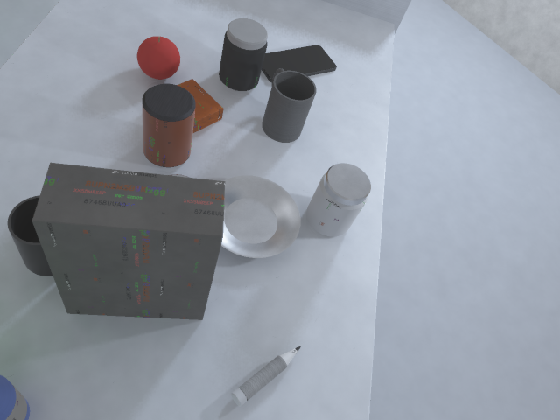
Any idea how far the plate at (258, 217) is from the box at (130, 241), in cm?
29.6 centimeters
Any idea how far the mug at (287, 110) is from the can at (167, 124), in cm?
20.2 centimeters
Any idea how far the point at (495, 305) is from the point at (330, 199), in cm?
133.7 centimeters
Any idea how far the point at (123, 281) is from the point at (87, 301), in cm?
7.5 centimeters
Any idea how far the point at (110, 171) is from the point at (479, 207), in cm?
184.0 centimeters
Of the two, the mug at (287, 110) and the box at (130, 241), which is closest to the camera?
the box
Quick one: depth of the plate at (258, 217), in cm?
71.4 centimeters
